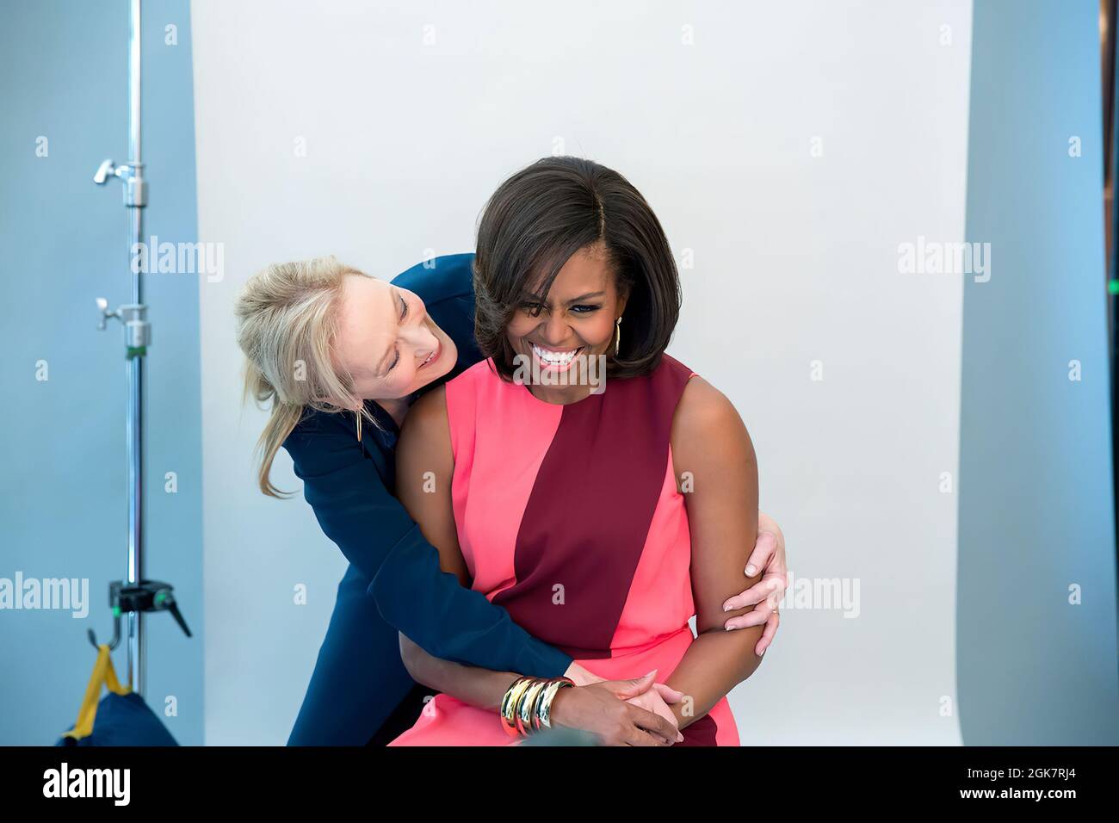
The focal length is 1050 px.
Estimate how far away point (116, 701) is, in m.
1.47
